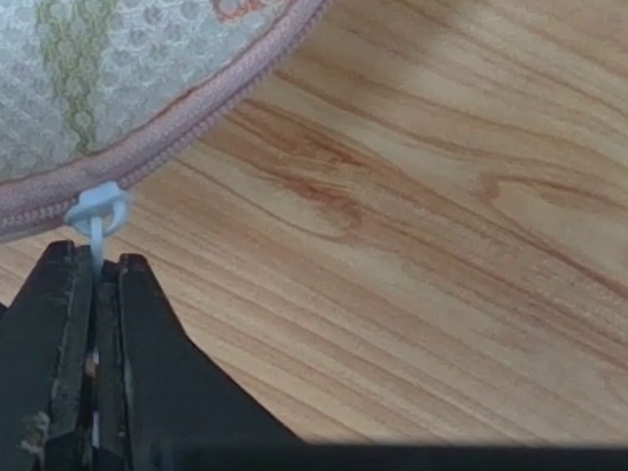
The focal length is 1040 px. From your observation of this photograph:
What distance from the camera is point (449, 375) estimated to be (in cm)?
19.3

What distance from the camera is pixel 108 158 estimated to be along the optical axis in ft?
0.45

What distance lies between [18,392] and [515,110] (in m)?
0.11

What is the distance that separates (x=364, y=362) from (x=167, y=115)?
79mm

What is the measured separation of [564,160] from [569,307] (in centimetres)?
2.5

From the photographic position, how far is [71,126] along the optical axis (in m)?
0.14

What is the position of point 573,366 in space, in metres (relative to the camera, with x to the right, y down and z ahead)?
(0.041, 0.021, 0.184)

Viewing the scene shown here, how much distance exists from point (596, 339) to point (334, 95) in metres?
0.06

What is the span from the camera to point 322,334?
19.8 centimetres

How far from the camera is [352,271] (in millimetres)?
192

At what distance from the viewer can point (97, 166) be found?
0.14 metres

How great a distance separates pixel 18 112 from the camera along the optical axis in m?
0.14

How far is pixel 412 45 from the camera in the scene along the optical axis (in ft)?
0.57

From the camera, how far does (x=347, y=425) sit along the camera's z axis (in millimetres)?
203

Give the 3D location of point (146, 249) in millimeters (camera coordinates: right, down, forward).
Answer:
(-33, 3, 204)

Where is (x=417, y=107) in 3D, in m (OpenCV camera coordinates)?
(0.016, -0.021, 0.177)
